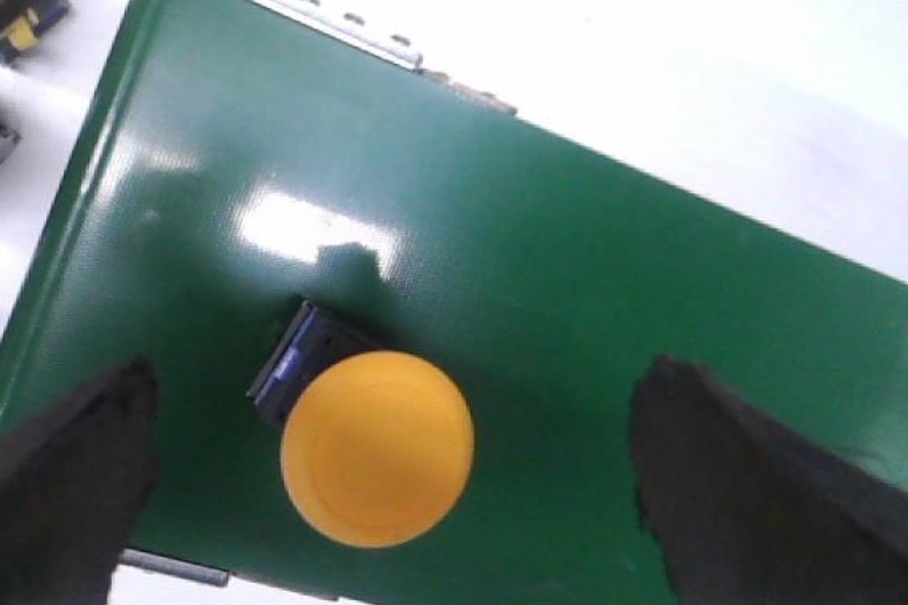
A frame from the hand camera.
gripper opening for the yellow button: 39 mm.
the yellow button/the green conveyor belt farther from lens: The green conveyor belt.
